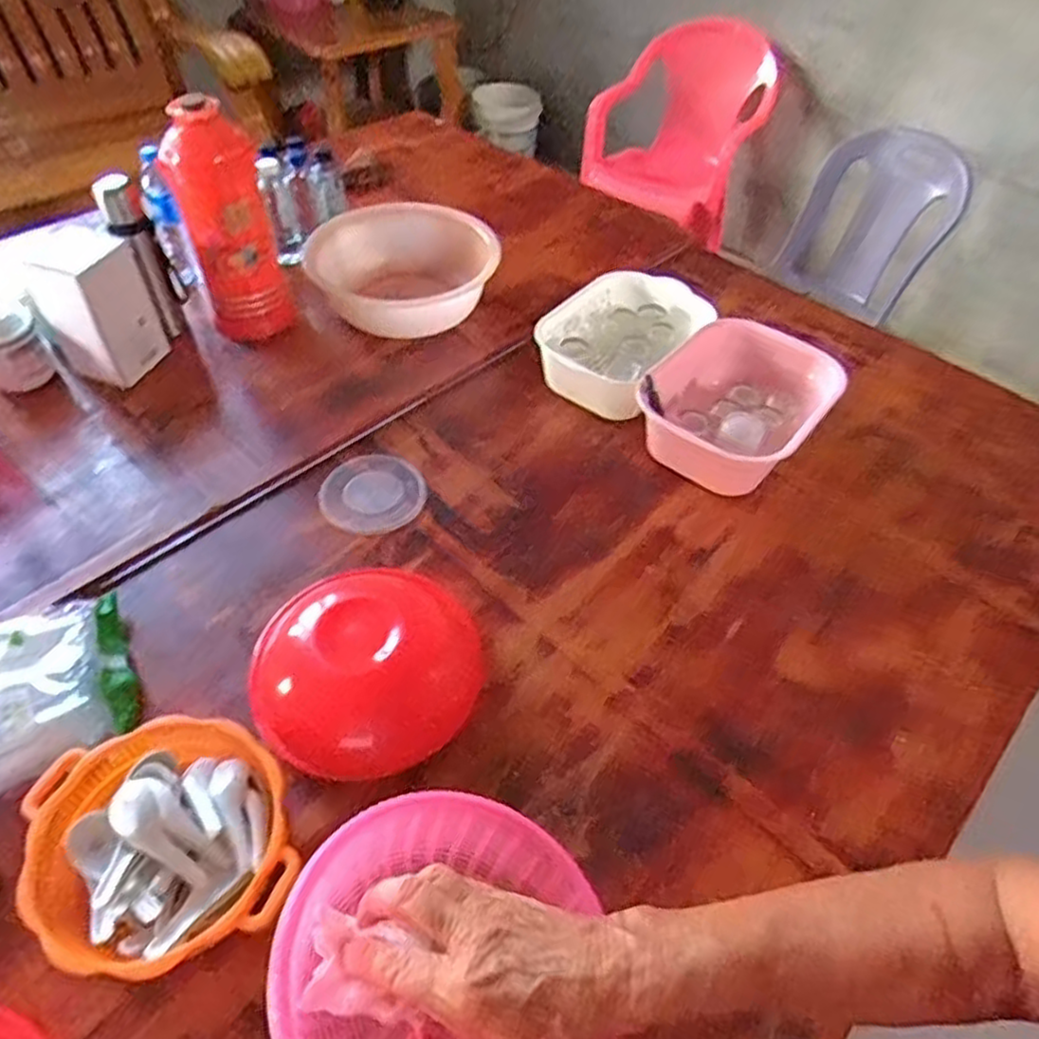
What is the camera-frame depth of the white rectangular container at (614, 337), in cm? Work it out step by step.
Opposite edges: (669, 276), (566, 400)
Physical span across the view ≈ 26.4 cm
Span in pixels = √((669 − 566)² + (400 − 276)²) = 161 px
Focal length ≈ 720 px
Distance = focal length × physical span ÷ span in pixels = 720 × 26.4 ÷ 161 = 118.1 cm
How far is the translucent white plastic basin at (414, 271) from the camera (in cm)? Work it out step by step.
Opposite edges: (302, 264), (500, 264)
Physical span across the view ≈ 35.1 cm
Span in pixels = 500 − 302 = 198 px
Distance = focal length × physical span ÷ span in pixels = 720 × 35.1 ÷ 198 = 127.6 cm
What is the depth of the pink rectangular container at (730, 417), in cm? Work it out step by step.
Opposite edges: (786, 333), (672, 471)
Physical span across the view ≈ 27.2 cm
Span in pixels = √((786 − 672)² + (471 − 333)²) = 179 px
Distance = focal length × physical span ÷ span in pixels = 720 × 27.2 ÷ 179 = 109.4 cm
